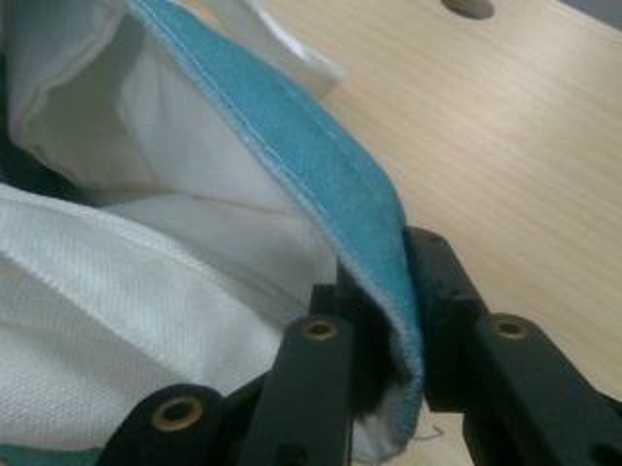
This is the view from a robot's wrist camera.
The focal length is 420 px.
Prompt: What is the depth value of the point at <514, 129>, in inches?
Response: About 10.8 in.

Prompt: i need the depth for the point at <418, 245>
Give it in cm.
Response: About 9.3 cm.

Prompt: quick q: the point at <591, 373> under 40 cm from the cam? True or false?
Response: True.

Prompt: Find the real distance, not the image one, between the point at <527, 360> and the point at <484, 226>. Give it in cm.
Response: About 18.4 cm.

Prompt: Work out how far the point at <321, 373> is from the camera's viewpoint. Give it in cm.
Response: About 6.1 cm.

